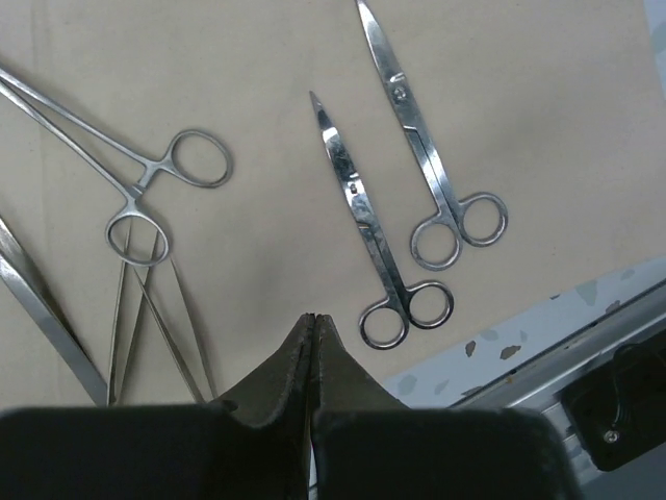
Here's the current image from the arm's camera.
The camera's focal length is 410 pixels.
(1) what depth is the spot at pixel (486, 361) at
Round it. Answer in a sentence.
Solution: Looking through the camera, the spot at pixel (486, 361) is about 24 cm away.
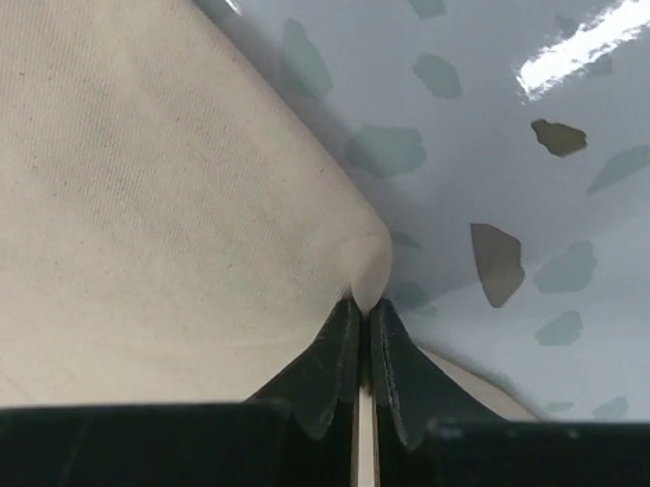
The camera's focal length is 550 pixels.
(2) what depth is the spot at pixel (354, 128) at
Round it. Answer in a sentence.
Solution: Looking through the camera, the spot at pixel (354, 128) is about 12 cm away.
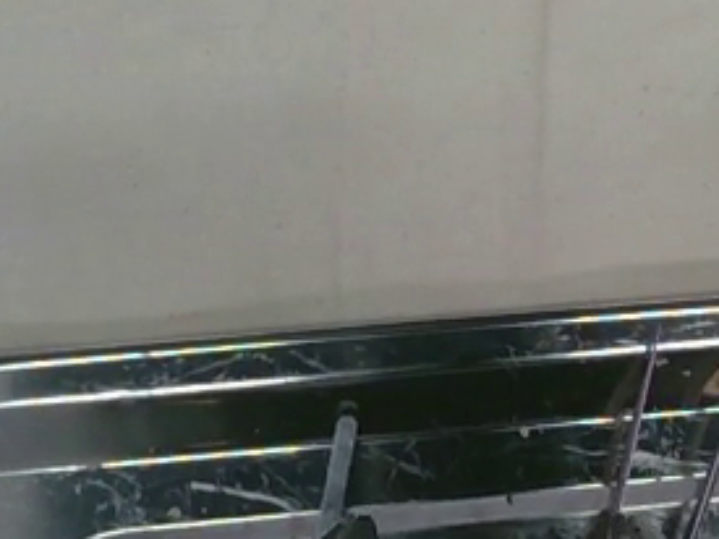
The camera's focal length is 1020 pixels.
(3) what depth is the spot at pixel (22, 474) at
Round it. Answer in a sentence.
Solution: Looking through the camera, the spot at pixel (22, 474) is about 19 cm away.
